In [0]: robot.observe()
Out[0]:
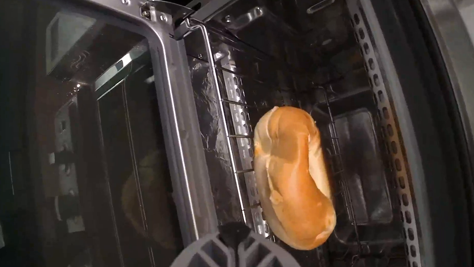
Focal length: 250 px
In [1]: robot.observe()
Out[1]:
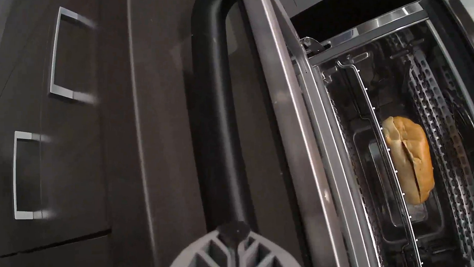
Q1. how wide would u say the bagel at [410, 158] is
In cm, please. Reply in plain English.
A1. Side to side, the width of the bagel at [410, 158] is about 4 centimetres.

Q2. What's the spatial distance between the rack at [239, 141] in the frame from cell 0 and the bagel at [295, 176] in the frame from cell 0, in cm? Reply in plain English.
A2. distance from the rack at [239, 141] in the frame from cell 0 to the bagel at [295, 176] in the frame from cell 0 is roughly 13 centimetres

